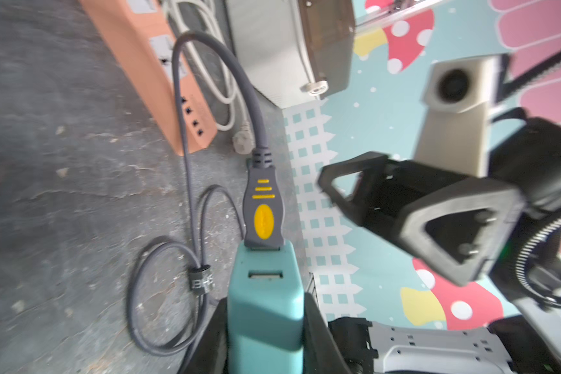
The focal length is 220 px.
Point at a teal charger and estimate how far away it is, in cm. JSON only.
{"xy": [265, 291], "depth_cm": 6.9}
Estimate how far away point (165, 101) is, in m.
0.189
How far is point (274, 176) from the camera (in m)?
0.086
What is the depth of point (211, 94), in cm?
30.8
